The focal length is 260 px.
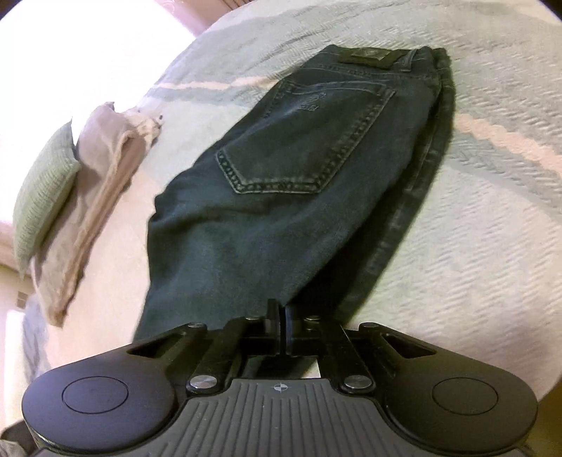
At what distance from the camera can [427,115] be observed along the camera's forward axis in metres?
0.20

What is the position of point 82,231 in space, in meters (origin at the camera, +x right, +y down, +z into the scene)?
(-0.521, -0.017, 0.580)

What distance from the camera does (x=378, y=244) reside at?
19.5 cm

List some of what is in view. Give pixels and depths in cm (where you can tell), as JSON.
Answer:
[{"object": "green pillow", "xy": [42, 197]}, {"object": "folded beige cloth", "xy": [102, 197], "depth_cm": 57.7}, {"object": "striped herringbone blanket", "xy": [474, 246], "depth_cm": 15.2}, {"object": "jeans", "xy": [281, 211], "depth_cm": 23.3}, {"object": "waistband label", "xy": [365, 56], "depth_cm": 26.5}, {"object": "back pocket", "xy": [306, 148], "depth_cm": 23.1}]

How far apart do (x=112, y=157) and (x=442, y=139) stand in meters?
0.69

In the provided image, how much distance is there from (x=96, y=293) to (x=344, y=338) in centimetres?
61.4

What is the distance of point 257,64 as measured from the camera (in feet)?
1.48

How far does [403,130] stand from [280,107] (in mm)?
153

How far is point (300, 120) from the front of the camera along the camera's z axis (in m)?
0.23

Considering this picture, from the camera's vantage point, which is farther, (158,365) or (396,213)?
(396,213)

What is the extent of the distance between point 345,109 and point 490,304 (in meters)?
0.21

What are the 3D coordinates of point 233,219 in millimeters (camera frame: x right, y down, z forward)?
(-37, -18, 250)

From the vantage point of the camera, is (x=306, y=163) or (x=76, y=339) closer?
(x=306, y=163)

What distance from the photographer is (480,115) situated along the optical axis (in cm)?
17.7

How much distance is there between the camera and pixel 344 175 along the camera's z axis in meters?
0.22

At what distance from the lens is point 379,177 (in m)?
0.20

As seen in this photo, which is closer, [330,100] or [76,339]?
[330,100]

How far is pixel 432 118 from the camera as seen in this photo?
0.658 ft
